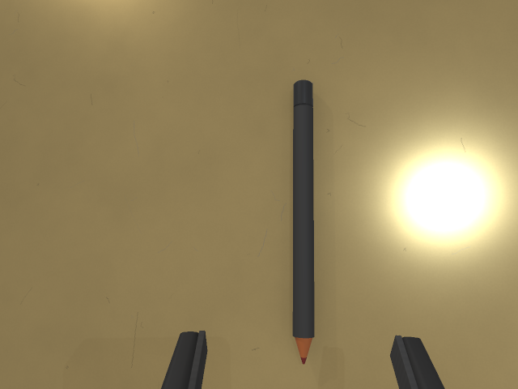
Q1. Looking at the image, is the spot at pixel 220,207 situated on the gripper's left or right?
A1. I'd say left.

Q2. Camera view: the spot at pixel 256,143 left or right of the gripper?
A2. Left, as far as I can tell.

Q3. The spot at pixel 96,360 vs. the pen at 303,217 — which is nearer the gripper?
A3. Should be the pen at 303,217.

